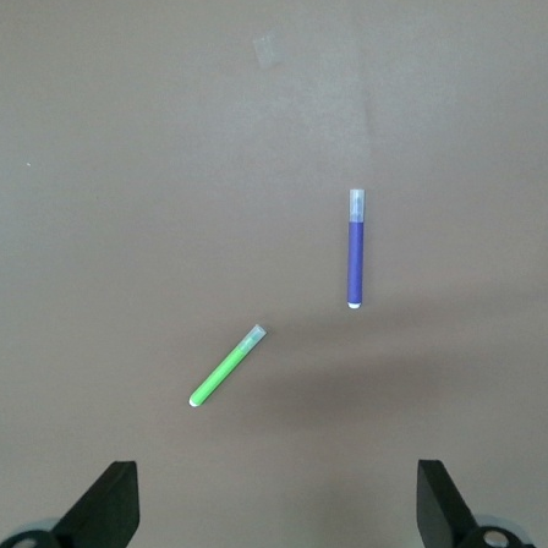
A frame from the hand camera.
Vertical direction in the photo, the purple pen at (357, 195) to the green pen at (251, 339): down.
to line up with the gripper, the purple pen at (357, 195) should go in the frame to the left.
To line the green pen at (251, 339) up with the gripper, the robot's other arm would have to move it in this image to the right.
